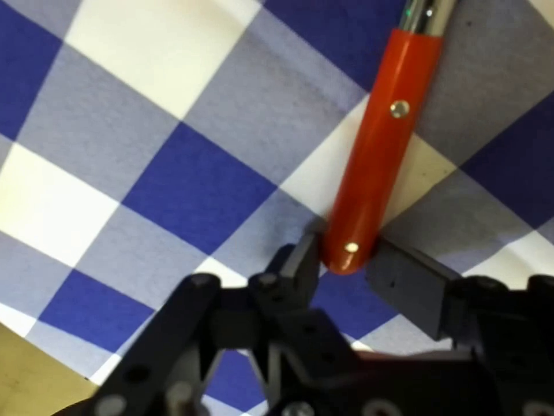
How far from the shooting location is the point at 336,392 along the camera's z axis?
0.254 feet

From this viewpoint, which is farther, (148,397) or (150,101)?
(150,101)

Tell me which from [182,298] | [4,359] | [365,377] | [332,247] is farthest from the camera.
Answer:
[4,359]

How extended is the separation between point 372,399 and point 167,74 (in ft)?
0.355

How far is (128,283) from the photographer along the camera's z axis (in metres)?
0.189

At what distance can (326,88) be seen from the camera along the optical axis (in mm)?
134

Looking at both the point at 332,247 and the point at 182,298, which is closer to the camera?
the point at 182,298

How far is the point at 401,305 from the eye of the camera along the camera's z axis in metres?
0.142

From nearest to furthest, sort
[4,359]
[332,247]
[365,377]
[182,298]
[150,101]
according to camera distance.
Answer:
[365,377] → [182,298] → [150,101] → [332,247] → [4,359]

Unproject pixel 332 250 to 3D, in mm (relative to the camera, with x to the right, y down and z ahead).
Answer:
(21, 16, 160)

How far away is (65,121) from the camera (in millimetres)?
143

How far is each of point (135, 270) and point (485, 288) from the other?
0.447 ft

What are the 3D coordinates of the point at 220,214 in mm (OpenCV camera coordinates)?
(-22, 3, 165)

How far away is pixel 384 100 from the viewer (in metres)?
0.128

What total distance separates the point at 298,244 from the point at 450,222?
59mm

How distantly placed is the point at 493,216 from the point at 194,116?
115mm

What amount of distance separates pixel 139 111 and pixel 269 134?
0.144ft

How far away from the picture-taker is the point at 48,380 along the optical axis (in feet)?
5.612

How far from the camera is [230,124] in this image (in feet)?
0.466

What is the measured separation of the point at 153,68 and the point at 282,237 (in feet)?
0.260

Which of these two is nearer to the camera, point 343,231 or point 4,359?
point 343,231

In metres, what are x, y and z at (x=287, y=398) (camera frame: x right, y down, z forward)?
(0.002, 0.039, 0.087)

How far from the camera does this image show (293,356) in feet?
0.301
